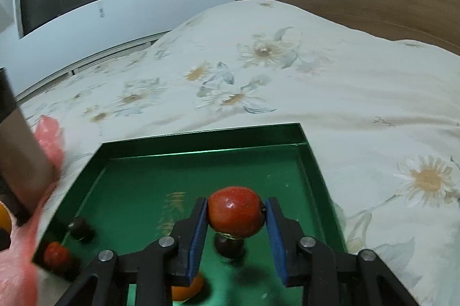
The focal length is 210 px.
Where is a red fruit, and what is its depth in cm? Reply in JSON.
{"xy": [235, 215], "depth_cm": 10.1}
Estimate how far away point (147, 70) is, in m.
0.67
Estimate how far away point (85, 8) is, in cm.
112.7
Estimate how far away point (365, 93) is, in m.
0.30
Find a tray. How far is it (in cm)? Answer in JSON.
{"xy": [137, 186], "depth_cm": 23.7}
